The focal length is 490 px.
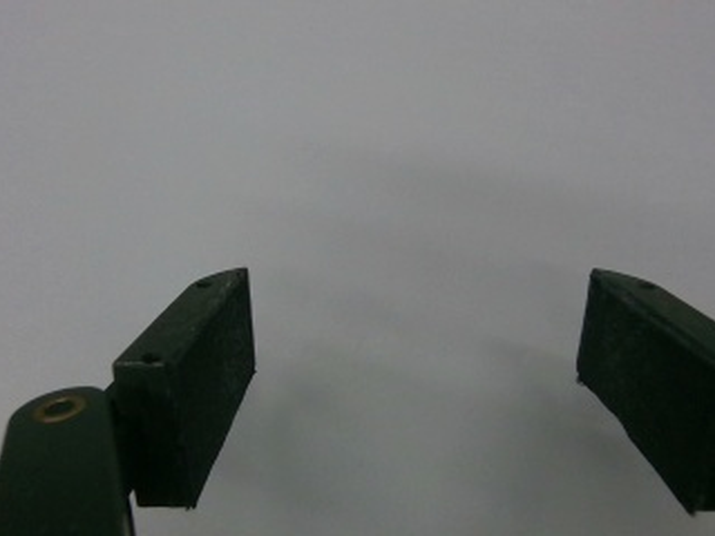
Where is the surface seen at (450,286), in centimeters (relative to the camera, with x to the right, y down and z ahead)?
(2.8, 0.6, 14.3)

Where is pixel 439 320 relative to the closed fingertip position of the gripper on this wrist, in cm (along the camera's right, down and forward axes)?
(1.1, 0.9, 2.7)

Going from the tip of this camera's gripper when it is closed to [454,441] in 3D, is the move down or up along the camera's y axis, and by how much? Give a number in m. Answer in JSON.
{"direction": "down", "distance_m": 0.038}

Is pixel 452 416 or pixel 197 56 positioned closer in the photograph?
pixel 452 416

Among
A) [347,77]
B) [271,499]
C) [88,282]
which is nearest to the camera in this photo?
[271,499]

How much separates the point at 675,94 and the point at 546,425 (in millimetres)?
131

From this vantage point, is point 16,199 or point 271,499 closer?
point 271,499

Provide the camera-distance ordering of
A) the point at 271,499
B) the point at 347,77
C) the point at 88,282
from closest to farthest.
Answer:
the point at 271,499 < the point at 88,282 < the point at 347,77

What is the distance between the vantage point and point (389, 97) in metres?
0.174

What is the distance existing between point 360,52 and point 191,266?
0.336 feet

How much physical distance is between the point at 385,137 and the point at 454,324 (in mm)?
70

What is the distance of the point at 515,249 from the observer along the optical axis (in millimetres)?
148

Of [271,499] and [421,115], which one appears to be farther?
[421,115]

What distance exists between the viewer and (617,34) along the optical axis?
0.186m

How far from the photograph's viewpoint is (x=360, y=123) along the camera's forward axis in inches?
6.69

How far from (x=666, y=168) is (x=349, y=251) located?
11.0 centimetres

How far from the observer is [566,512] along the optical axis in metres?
0.116

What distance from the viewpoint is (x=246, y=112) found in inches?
6.83

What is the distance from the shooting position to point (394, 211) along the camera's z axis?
6.11 inches

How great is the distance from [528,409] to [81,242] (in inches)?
5.54

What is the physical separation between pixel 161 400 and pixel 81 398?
11mm

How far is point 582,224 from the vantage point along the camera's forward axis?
0.151 m

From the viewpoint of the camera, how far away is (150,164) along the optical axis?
0.542 ft

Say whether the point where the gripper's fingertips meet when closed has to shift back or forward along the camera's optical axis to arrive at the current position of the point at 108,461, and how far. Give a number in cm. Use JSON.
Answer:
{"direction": "back", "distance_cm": 5.6}

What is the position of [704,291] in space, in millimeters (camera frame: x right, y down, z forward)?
(103, 7, 139)

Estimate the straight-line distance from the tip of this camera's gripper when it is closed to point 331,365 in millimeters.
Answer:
36

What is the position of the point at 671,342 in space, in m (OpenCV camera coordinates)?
(0.050, 0.012, 0.075)
